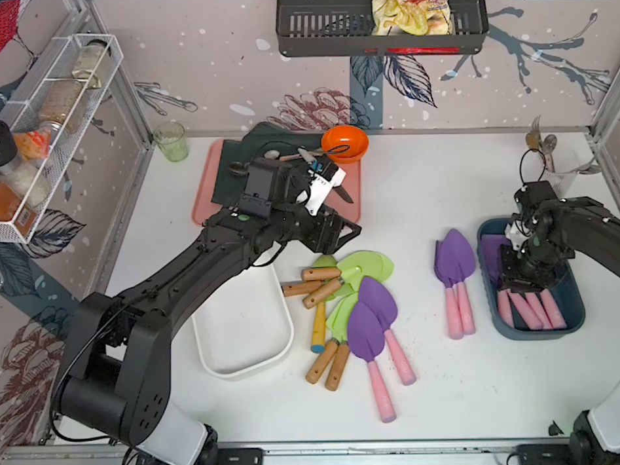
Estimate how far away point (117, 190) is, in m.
1.156
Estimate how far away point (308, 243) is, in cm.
78.3
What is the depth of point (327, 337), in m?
0.886
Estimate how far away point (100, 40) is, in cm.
91.6
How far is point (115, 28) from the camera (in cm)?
105.5
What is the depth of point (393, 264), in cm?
99.6
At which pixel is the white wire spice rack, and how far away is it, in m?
(10, 204), 0.642 m
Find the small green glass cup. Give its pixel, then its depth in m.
(171, 135), 1.180 m
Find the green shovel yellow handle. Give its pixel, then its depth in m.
(317, 344), 0.849 m
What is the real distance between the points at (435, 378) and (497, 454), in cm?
14.8
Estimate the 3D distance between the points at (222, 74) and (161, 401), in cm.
83.9
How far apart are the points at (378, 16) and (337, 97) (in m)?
0.348
